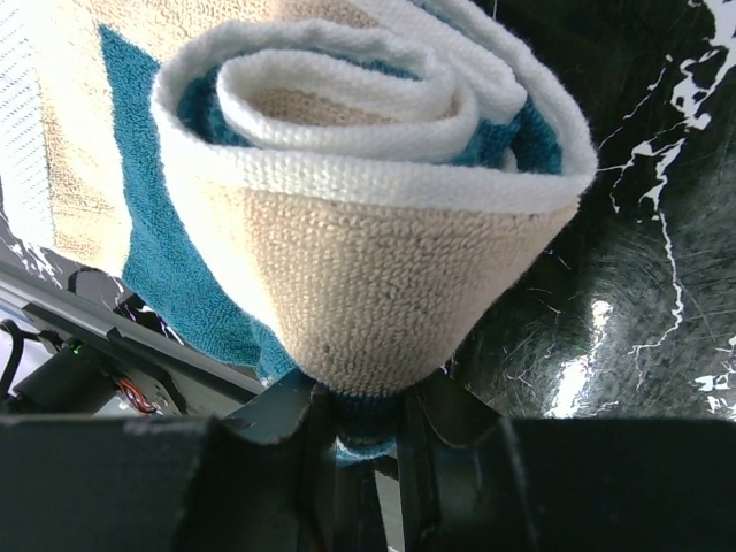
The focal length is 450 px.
<question>Is point (558,291) less than 2.1 inches out from the lens? Write 1 for yes and 0 for no.</question>
<answer>0</answer>
<question>Find the depth of point (421,55). A rough figure will do. Write numbers in words.</question>
<answer>Three inches</answer>
<question>Would you say point (618,221) lies more than 3 inches from where the camera is? Write 1 for yes and 0 for no.</question>
<answer>1</answer>
<question>Looking at this photo, what's the depth of point (79,305)? A rough figure will do. Write numbers in words.</question>
<answer>Fifteen inches</answer>
